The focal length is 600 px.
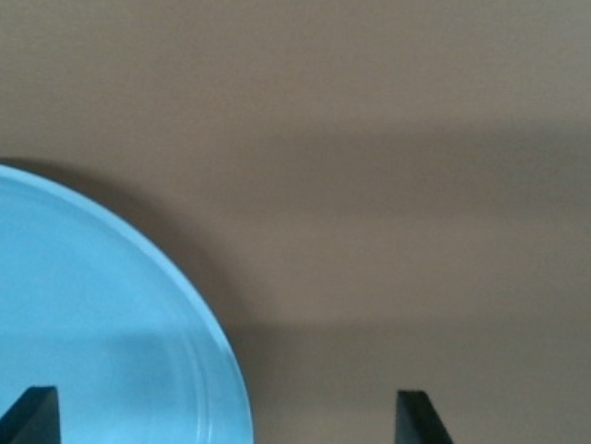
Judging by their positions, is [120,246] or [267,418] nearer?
[120,246]

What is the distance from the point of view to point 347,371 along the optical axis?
226mm

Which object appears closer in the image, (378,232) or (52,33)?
(52,33)

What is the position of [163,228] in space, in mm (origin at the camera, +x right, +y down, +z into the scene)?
(-46, 2, 208)

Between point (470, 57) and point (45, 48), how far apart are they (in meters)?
0.139

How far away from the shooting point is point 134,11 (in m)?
0.186

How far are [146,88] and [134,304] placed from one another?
76 millimetres

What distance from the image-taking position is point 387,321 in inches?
8.69

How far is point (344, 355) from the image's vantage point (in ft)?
0.736

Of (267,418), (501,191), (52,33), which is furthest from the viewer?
(267,418)

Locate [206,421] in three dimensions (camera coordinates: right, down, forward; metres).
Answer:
(-0.033, 0.073, 0.221)

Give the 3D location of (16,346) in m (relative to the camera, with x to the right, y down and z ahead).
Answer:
(-0.103, 0.046, 0.217)

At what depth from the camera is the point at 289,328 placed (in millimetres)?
220

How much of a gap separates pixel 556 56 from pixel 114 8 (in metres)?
0.145

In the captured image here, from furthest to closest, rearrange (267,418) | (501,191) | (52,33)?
(267,418)
(501,191)
(52,33)

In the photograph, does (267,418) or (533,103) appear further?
(267,418)

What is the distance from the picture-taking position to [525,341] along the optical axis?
22.5cm

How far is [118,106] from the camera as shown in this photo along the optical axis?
0.195 metres

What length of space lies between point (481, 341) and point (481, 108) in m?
0.086

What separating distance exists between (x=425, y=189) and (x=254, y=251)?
6.3 centimetres

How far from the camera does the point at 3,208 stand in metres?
0.198

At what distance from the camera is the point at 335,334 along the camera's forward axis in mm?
222

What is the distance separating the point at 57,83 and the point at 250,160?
0.069 meters
